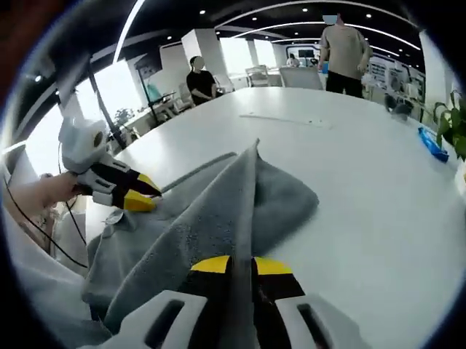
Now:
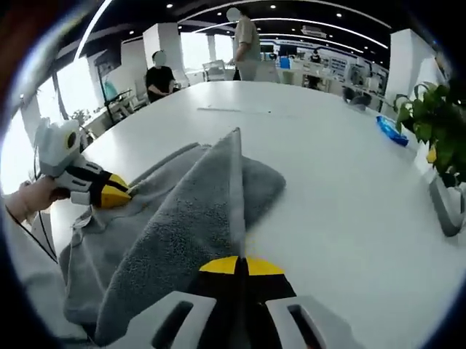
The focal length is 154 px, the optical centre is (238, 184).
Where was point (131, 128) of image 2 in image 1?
[173, 131]
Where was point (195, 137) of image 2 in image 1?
[236, 146]
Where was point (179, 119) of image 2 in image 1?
[221, 125]
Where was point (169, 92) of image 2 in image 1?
[212, 97]
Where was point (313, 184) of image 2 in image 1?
[347, 202]
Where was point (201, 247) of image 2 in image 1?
hidden
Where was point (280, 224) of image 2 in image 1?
[307, 242]
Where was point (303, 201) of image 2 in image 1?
[334, 220]
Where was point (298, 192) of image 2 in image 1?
[330, 209]
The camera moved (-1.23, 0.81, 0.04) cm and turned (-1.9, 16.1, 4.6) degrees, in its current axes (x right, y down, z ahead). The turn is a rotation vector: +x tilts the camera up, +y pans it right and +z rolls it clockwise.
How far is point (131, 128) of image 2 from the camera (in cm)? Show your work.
Same point in image 1: (173, 131)
Lens distortion: too large to triangulate
Depth ≈ 43.2 cm
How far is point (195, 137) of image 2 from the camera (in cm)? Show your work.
Same point in image 1: (236, 146)
Lens distortion: small
Corrected for the turn = (236, 146) rotated by (1.9, -16.1, -4.6) degrees = (188, 141)
Parallax in x = 188 − 195 = -7 px, too small to triangulate
Depth ≈ 30.9 cm
